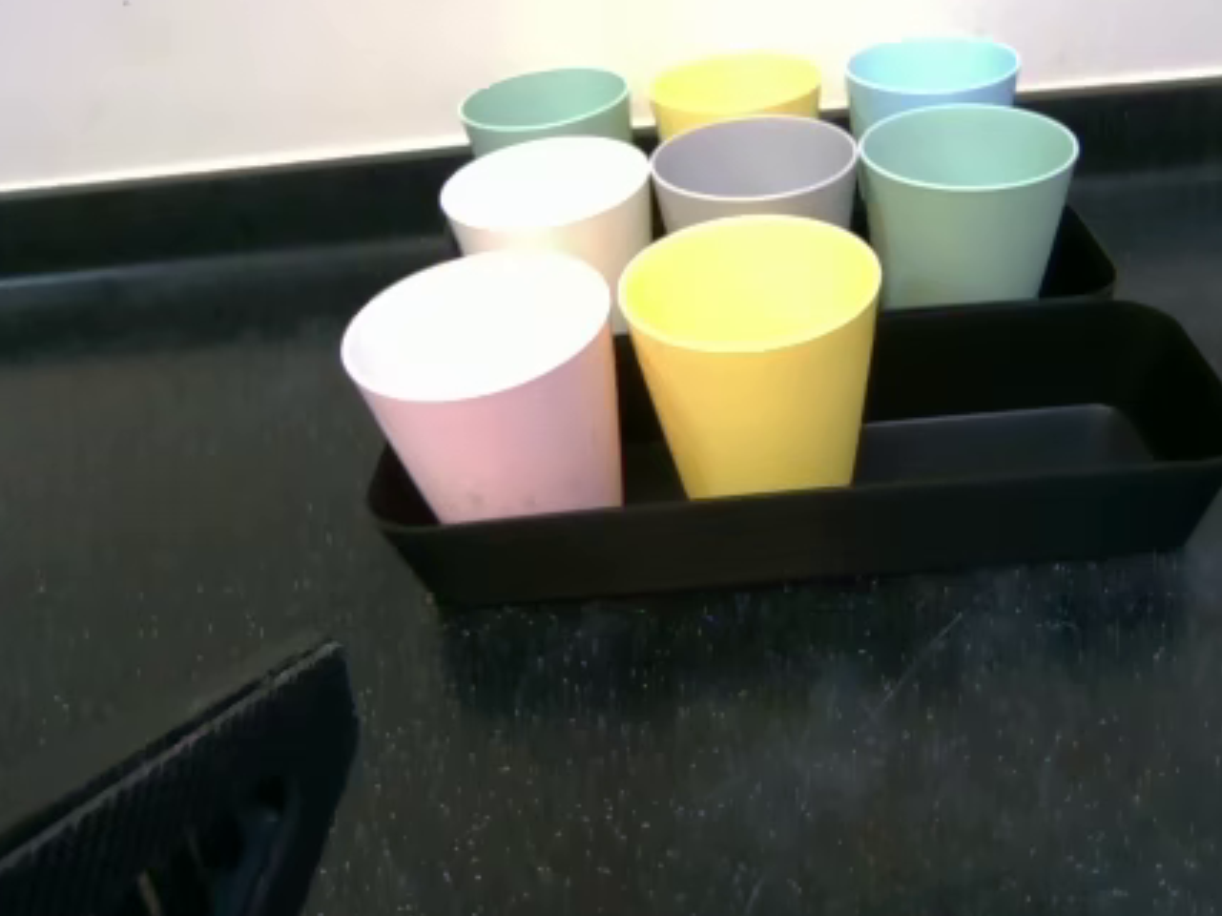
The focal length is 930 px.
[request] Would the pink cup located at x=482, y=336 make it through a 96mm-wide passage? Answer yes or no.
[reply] yes
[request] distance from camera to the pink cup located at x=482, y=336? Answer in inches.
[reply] Estimated at 11.0in.
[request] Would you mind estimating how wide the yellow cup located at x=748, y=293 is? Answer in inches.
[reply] About 2.5in.
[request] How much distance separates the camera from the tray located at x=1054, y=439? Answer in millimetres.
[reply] Around 326mm.
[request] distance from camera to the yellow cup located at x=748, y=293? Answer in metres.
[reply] Roughly 0.296m from the viewpoint.
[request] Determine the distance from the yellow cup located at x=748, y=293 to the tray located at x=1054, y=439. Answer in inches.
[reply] They're about 4.8in apart.
